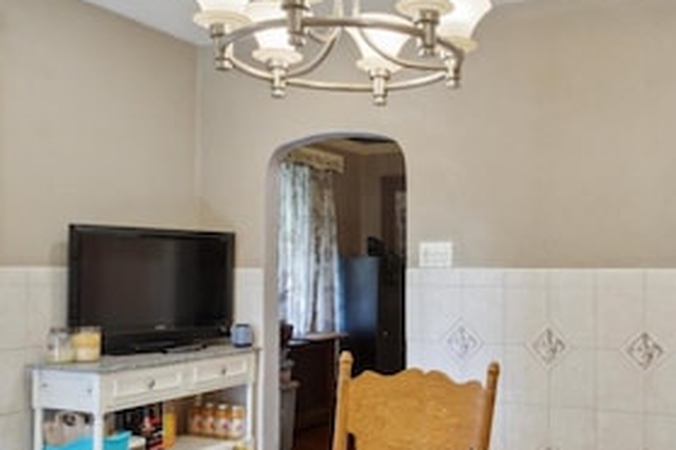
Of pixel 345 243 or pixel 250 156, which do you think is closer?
pixel 250 156

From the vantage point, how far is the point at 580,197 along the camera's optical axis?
277 centimetres

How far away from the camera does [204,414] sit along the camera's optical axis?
12.0 ft

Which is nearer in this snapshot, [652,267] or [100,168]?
[652,267]

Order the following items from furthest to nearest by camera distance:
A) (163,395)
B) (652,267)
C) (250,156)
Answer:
(250,156)
(163,395)
(652,267)

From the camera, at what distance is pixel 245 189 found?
12.4 feet

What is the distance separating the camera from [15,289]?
3156mm

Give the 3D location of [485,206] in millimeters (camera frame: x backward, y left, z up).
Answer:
(-2998, -662, 77)

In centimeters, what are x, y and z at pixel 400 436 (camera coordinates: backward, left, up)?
(-193, -18, -60)

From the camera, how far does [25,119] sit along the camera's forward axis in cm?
325

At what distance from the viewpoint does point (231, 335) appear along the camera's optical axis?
3.66m

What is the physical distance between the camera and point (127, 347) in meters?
3.33

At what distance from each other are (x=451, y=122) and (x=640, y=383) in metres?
1.41

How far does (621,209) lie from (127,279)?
2207mm

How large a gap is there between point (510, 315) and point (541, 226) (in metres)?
0.41

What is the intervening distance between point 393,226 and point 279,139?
3.23m

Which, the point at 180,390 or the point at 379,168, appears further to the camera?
the point at 379,168

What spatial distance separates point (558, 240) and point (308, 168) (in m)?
3.40

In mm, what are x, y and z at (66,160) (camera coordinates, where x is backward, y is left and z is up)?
(-3381, 1131, 259)

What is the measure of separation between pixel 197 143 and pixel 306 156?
6.63 ft

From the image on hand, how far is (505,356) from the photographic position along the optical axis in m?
2.87

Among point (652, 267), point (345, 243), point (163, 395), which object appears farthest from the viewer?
point (345, 243)

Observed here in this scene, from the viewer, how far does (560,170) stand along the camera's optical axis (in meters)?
2.82
